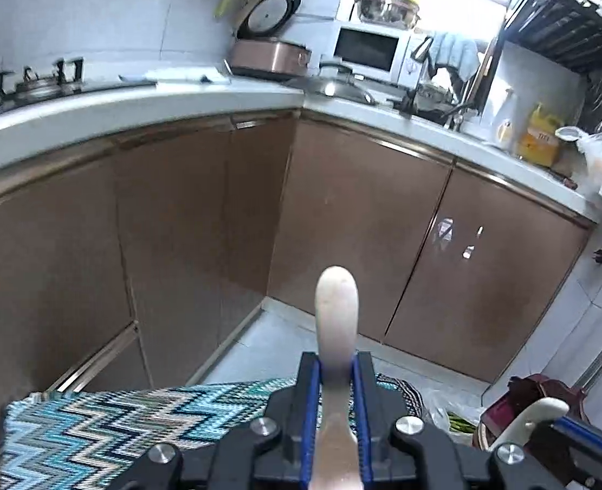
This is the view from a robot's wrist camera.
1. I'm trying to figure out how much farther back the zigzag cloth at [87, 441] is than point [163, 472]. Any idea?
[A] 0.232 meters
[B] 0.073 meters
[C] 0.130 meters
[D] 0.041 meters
A
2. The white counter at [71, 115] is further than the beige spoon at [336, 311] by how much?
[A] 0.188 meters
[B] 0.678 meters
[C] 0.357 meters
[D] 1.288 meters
A
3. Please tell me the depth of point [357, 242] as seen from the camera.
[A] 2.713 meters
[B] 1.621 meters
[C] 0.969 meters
C
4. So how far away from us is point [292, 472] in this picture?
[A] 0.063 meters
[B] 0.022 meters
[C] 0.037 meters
A
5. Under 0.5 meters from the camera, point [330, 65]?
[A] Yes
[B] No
B
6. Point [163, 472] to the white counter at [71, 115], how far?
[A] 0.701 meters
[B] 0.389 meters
B
